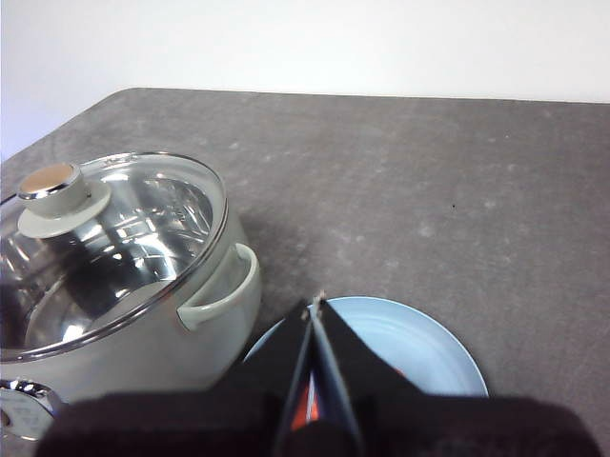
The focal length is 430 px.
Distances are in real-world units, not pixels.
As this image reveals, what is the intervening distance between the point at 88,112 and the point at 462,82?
0.765 m

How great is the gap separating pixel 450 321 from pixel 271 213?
268 millimetres

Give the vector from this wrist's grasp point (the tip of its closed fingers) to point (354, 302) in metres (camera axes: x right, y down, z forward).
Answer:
(0.039, 0.045, 0.272)

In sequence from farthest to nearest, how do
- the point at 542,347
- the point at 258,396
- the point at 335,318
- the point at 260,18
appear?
the point at 260,18
the point at 542,347
the point at 335,318
the point at 258,396

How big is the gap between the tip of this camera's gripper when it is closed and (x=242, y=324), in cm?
24.1

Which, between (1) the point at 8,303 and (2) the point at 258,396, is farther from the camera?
(1) the point at 8,303

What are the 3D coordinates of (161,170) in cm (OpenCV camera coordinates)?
(-15.0, -5.6, 42.8)

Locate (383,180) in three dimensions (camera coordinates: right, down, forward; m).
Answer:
(0.097, -0.064, 0.584)

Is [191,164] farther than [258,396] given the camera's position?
Yes

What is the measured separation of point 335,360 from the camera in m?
0.091

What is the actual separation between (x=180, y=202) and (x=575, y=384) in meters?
0.382

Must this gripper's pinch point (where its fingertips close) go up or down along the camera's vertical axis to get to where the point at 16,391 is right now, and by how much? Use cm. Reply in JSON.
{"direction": "down", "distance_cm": 8.0}

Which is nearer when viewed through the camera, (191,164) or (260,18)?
(191,164)

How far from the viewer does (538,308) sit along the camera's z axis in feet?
1.302

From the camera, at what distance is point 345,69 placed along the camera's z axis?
78.4cm

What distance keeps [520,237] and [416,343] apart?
0.182 meters

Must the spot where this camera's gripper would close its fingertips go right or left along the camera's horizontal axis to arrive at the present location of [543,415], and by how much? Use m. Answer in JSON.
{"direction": "right", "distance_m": 0.030}

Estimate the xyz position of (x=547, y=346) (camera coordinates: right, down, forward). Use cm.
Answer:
(20.0, 10.2, 36.9)

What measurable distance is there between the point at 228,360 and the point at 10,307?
195 millimetres

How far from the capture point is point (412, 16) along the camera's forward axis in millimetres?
681

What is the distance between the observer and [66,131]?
0.872m

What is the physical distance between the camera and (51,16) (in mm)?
959

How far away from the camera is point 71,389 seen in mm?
285

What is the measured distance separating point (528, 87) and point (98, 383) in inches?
27.66

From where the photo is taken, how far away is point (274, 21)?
0.778 meters

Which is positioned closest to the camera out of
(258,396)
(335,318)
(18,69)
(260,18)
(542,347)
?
(258,396)

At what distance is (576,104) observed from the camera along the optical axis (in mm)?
656
